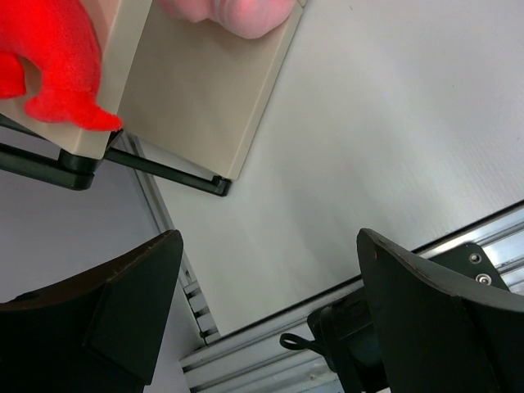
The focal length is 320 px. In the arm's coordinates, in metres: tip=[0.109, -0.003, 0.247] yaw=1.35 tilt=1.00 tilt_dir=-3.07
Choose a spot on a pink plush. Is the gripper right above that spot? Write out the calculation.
Pink plush: pixel (248, 18)
Spot straight below the gripper: (357, 226)
Error right in the picture ≈ -0.083 m
Error up in the picture ≈ 0.208 m
Picture right, in the arm's axes = (cos(yaw), sin(yaw)) = (cos(1.35), sin(1.35)) = (0.219, 0.976)
Picture up, in the arm's axes = (-sin(yaw), cos(yaw)) = (-0.976, 0.219)
Move = error right × picture right + error up × picture up = -0.083 × (0.219, 0.976) + 0.208 × (-0.976, 0.219) = (-0.221, -0.035) m
Goal = tip + move = (0.109, -0.003) + (-0.221, -0.035) = (-0.112, -0.038) m
Length of the move = √((-0.221)² + (-0.035)²) = 0.224 m
Lined up (within 0.02 m)? 0.224 ≥ 0.02, so no
